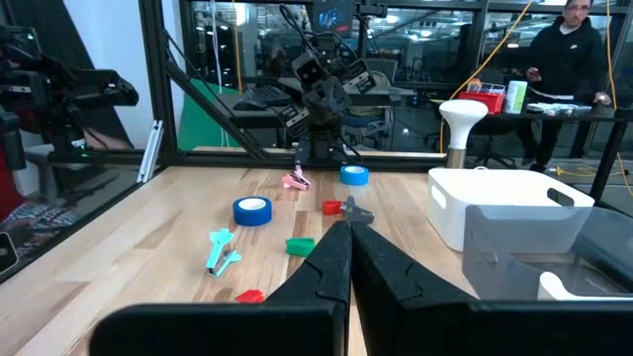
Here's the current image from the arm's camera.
1. Compute the lateral displacement of the white bin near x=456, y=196 from the center of the fingertips. Answer in inches. Round it. Format: JSON Count left as positive.
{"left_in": -7}
2. Does the TCP fall short of the white bin after 6 inches along its heading? Format: JSON
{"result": true}
